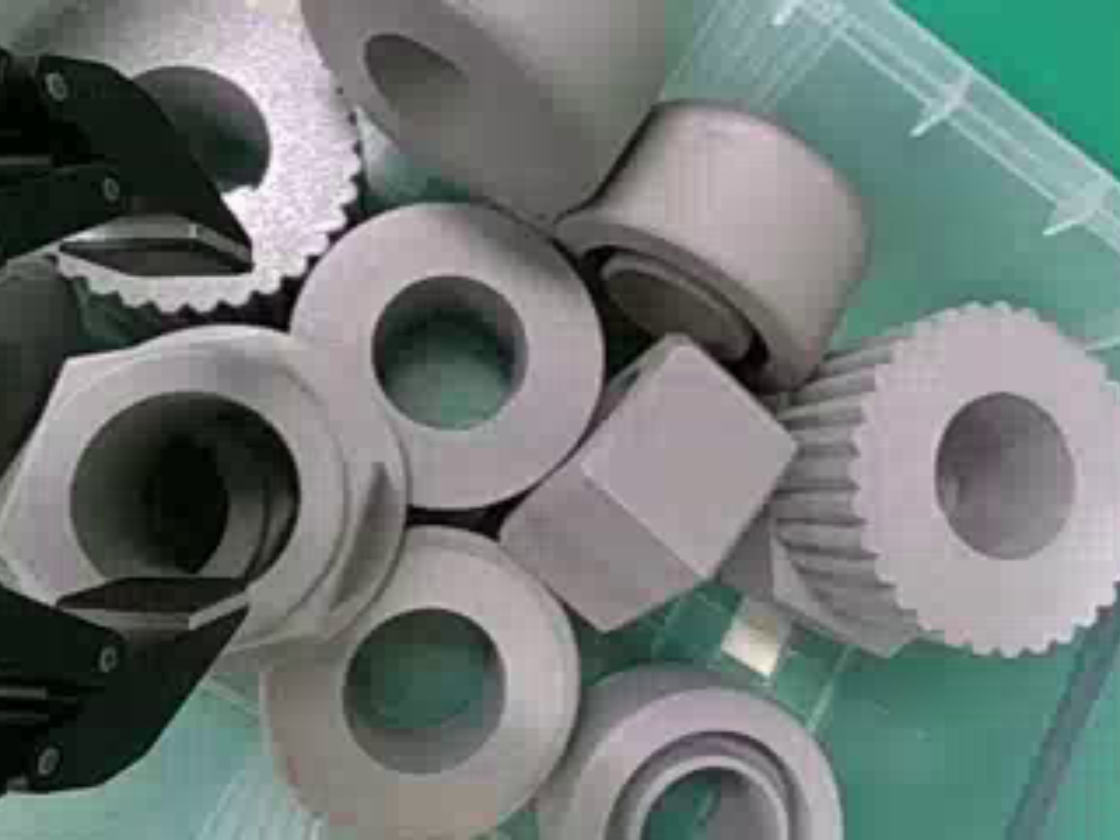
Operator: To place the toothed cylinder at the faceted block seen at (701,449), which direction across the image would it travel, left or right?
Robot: left
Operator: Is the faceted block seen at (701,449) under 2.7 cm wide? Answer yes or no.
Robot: no
